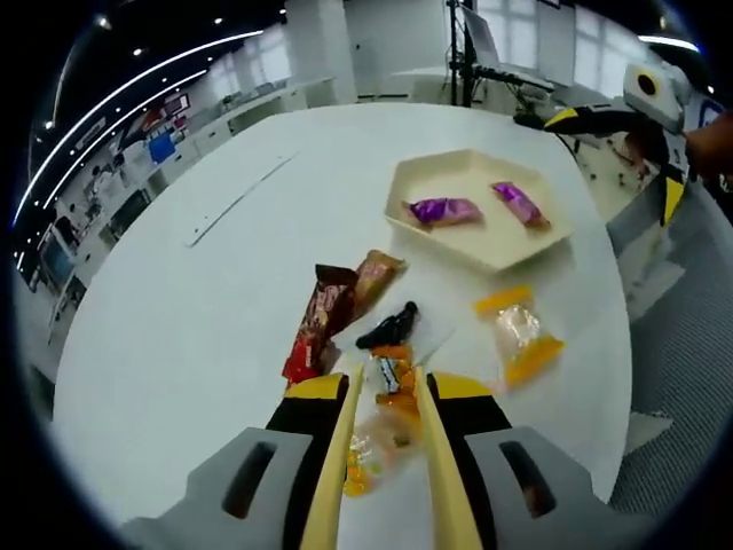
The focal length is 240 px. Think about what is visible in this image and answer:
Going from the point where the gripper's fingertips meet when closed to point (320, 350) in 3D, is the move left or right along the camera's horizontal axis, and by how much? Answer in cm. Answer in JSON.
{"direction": "left", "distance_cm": 4.4}

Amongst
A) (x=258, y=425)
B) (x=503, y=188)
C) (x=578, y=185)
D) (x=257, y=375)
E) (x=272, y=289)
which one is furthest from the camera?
(x=578, y=185)

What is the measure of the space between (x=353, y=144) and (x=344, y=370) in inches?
16.79

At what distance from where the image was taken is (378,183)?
1.059 feet

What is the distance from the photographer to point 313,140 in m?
0.497

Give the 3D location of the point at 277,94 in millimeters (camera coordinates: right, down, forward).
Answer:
(-1291, -2142, 2132)

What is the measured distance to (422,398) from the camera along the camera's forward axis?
0.085 metres

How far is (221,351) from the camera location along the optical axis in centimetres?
18.3

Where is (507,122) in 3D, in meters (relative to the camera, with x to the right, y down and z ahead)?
(0.339, -0.411, 0.508)

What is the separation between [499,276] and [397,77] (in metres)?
2.262

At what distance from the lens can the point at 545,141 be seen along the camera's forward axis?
0.420 metres

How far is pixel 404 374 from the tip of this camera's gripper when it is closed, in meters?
0.024

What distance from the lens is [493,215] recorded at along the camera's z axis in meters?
0.251

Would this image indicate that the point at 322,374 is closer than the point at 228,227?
Yes

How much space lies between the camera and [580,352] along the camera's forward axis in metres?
0.144

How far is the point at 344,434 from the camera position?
0.214ft

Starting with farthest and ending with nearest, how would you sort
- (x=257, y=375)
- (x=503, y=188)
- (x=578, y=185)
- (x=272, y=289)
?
(x=578, y=185) → (x=503, y=188) → (x=272, y=289) → (x=257, y=375)

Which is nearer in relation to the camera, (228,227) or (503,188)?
(503,188)

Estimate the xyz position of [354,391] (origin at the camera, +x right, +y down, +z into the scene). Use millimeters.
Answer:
(-13, 50, 94)

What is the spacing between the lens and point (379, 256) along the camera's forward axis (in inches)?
8.72

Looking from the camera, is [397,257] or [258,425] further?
[397,257]

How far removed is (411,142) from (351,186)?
0.180 m

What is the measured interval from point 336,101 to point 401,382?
14.033 ft

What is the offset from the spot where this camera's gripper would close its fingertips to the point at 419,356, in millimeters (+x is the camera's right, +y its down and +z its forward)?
(28, 11, 44)

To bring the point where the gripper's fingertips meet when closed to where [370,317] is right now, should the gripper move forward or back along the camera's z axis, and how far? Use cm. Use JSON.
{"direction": "forward", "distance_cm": 6.9}

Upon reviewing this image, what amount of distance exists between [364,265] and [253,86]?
561.6 centimetres
